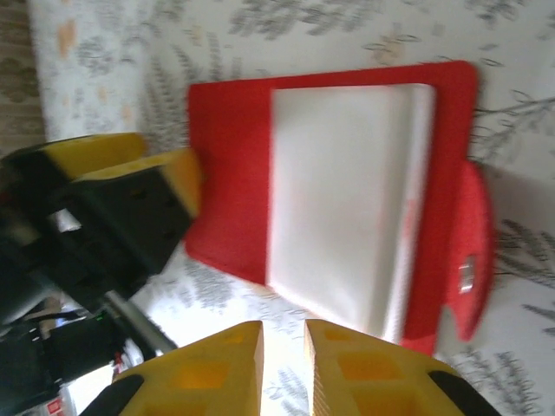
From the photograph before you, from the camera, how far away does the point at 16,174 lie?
185 mm

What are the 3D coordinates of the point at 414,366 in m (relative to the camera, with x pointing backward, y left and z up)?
(-0.065, -0.026, -0.031)

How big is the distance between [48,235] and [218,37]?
0.136 meters

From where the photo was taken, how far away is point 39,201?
0.581ft

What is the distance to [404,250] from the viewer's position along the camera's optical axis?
0.412ft

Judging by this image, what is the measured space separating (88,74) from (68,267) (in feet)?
0.878

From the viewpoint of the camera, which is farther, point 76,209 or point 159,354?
point 159,354

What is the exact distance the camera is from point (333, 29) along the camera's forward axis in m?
0.133

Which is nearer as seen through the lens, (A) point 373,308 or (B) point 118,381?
(B) point 118,381

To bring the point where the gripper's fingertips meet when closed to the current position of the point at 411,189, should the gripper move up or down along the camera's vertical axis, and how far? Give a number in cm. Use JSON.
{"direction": "up", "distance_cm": 4.2}

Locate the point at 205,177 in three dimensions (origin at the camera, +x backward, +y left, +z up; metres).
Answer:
(-0.207, 0.045, 0.019)

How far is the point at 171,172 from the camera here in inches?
6.72

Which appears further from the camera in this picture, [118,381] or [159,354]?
[159,354]

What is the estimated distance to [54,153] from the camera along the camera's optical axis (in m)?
0.219

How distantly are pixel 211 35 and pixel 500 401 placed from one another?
21.1 centimetres

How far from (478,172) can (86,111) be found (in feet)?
1.291

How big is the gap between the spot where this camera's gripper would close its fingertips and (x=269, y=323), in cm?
10.5

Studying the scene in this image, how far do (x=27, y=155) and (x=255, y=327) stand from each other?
20.6 cm

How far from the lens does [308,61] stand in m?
0.145

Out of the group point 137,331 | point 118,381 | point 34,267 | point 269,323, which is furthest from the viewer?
point 137,331

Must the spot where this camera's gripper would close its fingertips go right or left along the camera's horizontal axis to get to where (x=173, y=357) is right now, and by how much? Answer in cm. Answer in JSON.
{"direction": "left", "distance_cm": 2.3}

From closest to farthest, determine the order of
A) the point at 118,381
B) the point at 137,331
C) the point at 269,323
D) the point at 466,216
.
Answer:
1. the point at 118,381
2. the point at 466,216
3. the point at 269,323
4. the point at 137,331

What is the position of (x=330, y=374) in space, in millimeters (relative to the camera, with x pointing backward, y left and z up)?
(-63, -10, -31)

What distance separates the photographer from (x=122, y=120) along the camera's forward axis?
0.300m

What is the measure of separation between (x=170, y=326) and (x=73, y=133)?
11.17 inches

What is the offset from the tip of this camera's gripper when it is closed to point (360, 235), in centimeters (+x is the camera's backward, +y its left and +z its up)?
(-4.6, -3.2, 2.4)

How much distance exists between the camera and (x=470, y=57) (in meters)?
0.101
